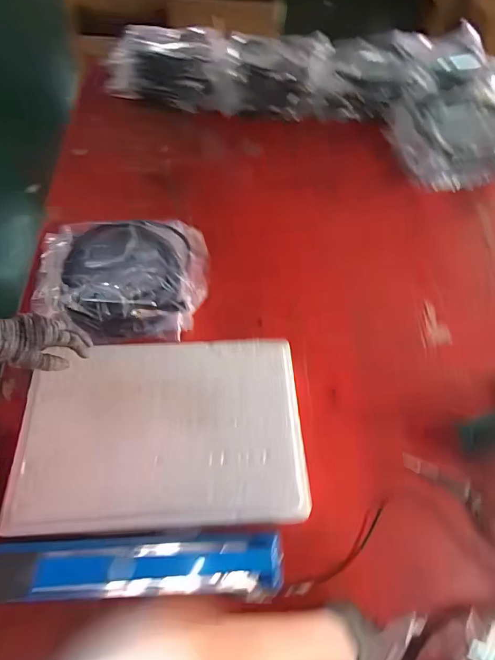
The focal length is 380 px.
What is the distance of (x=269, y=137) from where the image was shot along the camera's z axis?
1078 mm

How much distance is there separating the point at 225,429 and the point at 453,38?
1227 mm

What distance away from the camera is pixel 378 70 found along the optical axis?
39.96 inches

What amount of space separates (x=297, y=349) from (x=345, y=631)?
42.0 cm

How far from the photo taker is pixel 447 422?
0.649 meters

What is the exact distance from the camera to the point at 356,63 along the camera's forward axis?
1.053 metres

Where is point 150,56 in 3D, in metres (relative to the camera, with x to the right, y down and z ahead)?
(-0.241, -0.675, 0.951)

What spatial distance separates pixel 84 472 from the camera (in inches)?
21.49

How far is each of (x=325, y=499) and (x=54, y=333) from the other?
0.510 m

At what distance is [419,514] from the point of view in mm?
614

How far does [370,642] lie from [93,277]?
67.9 cm

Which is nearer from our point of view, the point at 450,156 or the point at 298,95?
the point at 450,156

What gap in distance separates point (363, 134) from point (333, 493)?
0.911 m

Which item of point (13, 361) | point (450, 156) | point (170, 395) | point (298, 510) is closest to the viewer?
point (13, 361)

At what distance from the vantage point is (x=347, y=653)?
0.422m

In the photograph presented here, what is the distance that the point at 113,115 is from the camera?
1088mm

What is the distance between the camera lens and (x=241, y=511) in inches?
21.23

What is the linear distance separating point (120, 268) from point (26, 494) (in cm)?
39.5

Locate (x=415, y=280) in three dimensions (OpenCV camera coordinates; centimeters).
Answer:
(33.2, -9.7, 76.2)

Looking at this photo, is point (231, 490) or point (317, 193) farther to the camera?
point (317, 193)

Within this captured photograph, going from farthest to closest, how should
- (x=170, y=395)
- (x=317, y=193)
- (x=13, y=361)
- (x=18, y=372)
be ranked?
(x=317, y=193), (x=18, y=372), (x=170, y=395), (x=13, y=361)

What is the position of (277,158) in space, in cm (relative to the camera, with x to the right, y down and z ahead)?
(8.8, -49.9, 112.1)

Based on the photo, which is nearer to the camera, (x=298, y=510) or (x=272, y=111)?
(x=298, y=510)
